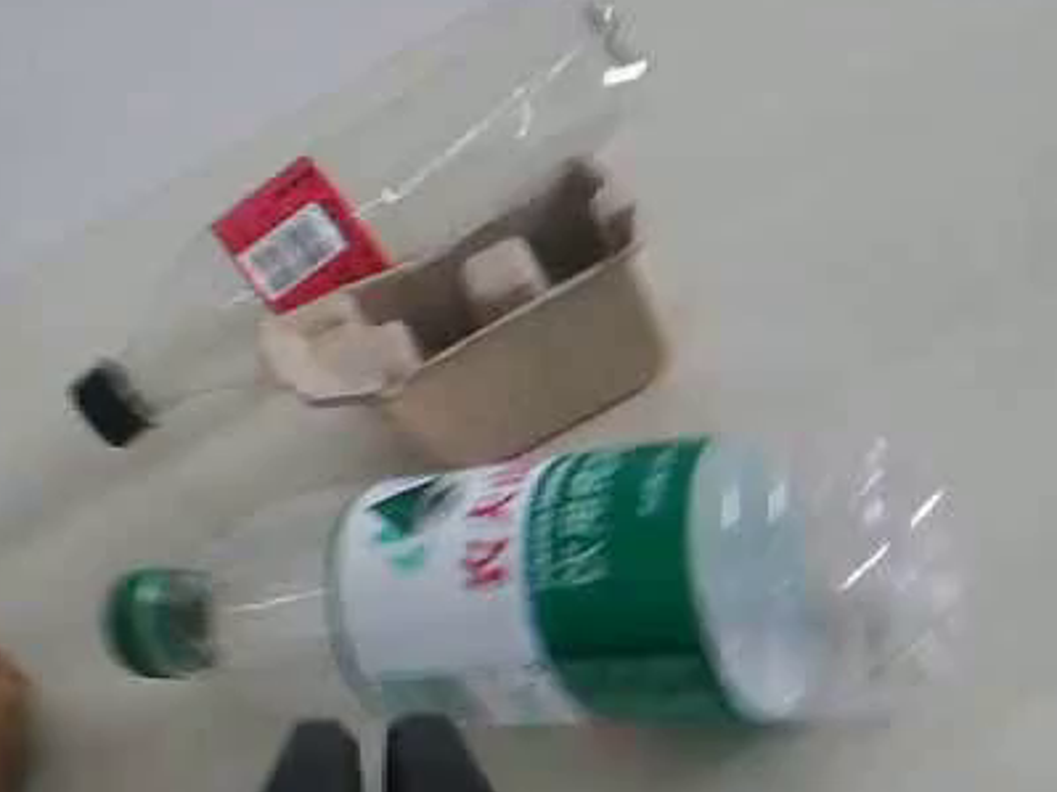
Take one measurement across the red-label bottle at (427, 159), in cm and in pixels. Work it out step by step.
Real size ≈ 26.9 cm
Endpoints: (78, 402), (617, 27)
Size in pixels = √((617 − 78)² + (402 − 27)²) = 657 px
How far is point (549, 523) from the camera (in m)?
0.285
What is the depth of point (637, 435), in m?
0.379
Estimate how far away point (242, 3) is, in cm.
63.8
